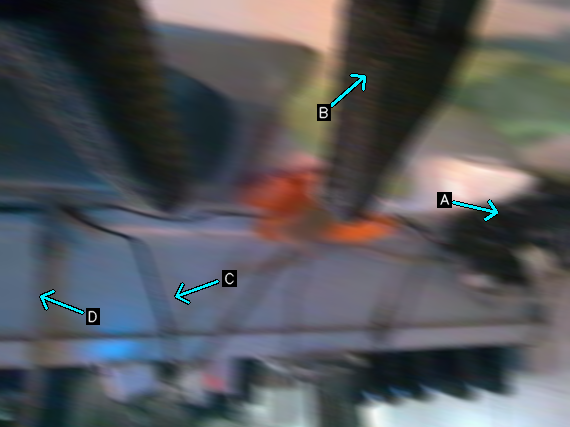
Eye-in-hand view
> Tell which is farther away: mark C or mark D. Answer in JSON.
{"estimate": "mark C"}
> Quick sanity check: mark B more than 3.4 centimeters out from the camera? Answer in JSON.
{"estimate": true}
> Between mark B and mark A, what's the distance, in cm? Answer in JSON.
{"estimate_cm": 61.9}
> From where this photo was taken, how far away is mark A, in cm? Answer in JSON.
{"estimate_cm": 60.5}
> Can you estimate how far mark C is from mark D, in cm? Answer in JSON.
{"estimate_cm": 17.9}
